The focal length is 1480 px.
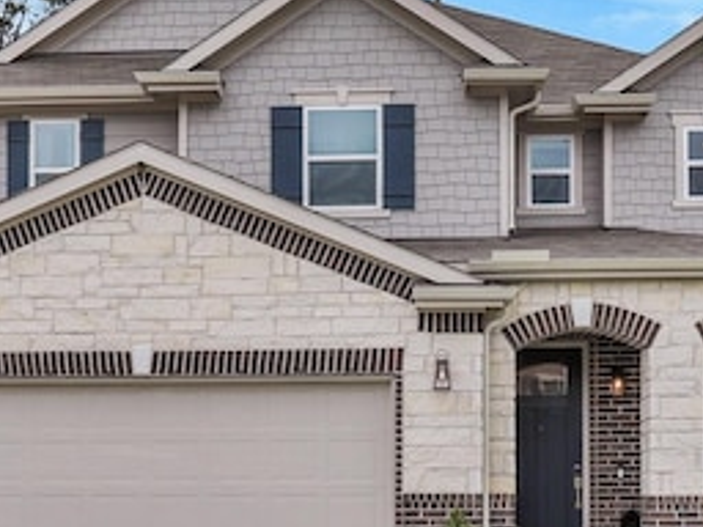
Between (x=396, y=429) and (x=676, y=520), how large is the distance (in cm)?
326

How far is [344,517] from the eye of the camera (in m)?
14.0

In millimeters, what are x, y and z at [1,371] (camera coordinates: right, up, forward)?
(-3346, -1037, 14109)

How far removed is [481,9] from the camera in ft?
77.1

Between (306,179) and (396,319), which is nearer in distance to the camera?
(396,319)

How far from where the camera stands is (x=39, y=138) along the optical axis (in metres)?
18.3

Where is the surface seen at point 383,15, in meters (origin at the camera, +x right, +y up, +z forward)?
(0.37, 2.88, 17.31)

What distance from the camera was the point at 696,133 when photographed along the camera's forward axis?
18.2 m

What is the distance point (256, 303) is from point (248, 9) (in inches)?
199

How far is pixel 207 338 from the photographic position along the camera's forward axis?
45.9 feet

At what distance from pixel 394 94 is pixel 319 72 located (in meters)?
0.90

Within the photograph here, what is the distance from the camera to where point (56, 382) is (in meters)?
14.2

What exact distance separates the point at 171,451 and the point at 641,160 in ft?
23.5

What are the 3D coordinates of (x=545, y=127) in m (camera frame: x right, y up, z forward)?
(2.37, 1.66, 18.24)

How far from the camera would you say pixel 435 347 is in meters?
13.9

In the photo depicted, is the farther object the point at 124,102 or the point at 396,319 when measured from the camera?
the point at 124,102

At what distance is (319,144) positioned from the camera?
17.2 m

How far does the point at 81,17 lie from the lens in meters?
19.5

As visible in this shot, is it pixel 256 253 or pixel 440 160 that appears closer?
pixel 256 253

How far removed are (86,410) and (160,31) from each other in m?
6.93

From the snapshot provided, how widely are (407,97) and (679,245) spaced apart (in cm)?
351
